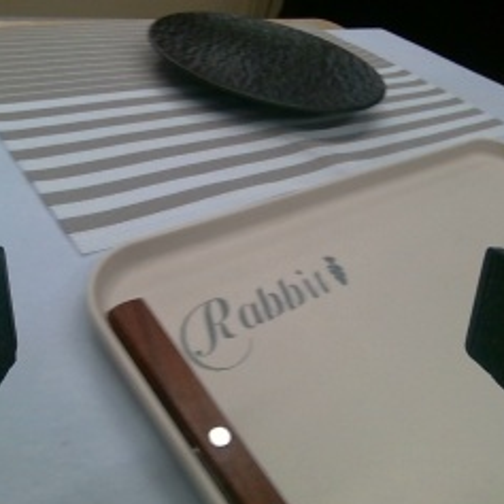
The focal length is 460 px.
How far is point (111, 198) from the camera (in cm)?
24.4
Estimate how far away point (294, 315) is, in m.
0.204
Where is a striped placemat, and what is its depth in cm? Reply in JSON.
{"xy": [143, 152], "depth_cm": 28.5}
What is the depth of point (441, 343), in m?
0.210
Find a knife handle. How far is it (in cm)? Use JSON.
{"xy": [249, 490], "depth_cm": 13.4}
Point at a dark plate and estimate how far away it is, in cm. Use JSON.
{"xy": [256, 58], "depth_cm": 42.6}
